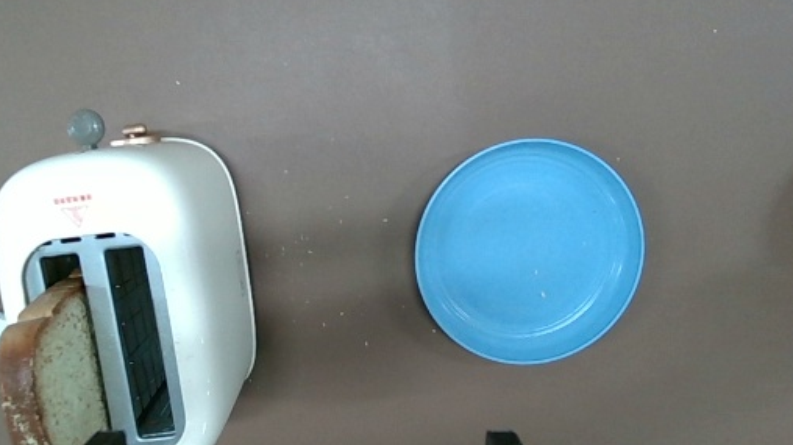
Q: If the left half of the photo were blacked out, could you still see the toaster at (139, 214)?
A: no
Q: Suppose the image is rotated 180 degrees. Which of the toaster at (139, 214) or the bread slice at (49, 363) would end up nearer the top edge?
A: the bread slice
